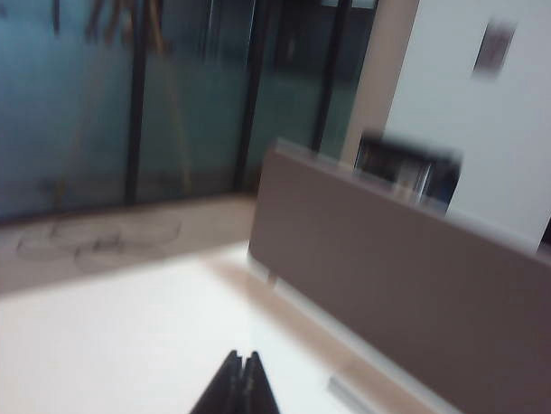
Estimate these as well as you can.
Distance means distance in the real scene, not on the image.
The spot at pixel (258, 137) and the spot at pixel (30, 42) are 2.0 m apart.
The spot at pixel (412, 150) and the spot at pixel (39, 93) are 2.3 m apart.
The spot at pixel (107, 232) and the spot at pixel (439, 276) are 2.5 m apart.
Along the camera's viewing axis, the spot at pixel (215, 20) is 3.2 m out.
